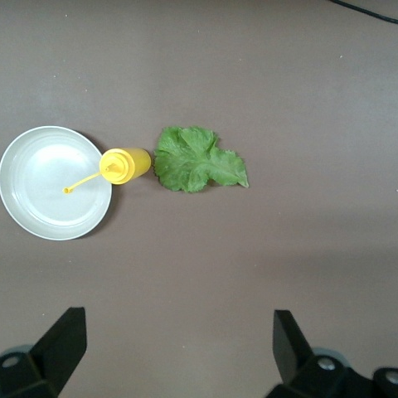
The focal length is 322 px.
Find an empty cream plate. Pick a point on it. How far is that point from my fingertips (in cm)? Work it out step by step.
Where the fingertips would meet: pixel (182, 317), depth ≈ 16.4 cm
Empty cream plate: pixel (44, 191), depth ≈ 57.1 cm
Ahead = object depth − fingertip depth = 57.1 − 16.4 = 40.7 cm
Right of the fingertips ≈ -27.2 cm
Down from the fingertips ≈ -7.5 cm
Straight-line distance = √(ahead² + right² + down²) = √(40.7² + (-27.2)² + (-7.5)²) = 49.5 cm
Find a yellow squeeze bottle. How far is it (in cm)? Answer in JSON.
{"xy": [126, 165], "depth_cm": 41.7}
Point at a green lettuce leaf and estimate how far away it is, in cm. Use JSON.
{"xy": [196, 160], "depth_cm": 54.9}
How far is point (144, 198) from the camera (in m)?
0.57
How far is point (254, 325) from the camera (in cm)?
60.7
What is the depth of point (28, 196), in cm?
57.1
